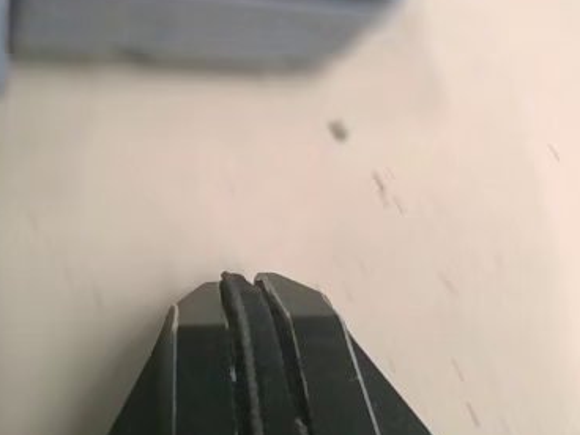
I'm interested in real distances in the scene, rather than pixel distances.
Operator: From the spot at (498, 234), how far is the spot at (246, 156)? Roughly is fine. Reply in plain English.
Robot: Taking depth into account, the spot at (498, 234) and the spot at (246, 156) are 0.06 metres apart.
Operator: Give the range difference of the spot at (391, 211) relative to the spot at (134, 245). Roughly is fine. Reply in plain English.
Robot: Along the optical axis, the spot at (391, 211) is offset behind the spot at (134, 245) by 0.03 metres.
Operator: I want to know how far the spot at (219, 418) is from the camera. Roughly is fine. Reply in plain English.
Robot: The image puts the spot at (219, 418) at a depth of 0.06 metres.
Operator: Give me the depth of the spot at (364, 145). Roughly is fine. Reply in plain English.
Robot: The distance between the camera and the spot at (364, 145) comes out to 0.13 metres.
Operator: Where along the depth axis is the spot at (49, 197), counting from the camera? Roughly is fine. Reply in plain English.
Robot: In this image, the depth of the spot at (49, 197) is roughly 0.09 metres.
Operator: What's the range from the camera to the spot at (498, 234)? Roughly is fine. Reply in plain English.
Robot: The depth of the spot at (498, 234) is 0.14 metres.
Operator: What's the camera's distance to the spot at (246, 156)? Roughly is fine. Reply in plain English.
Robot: Seen from the camera, the spot at (246, 156) lies at a depth of 0.11 metres.
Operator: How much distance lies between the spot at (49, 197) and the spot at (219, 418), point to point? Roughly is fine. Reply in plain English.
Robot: A straight line from the spot at (49, 197) to the spot at (219, 418) would be 0.05 metres long.
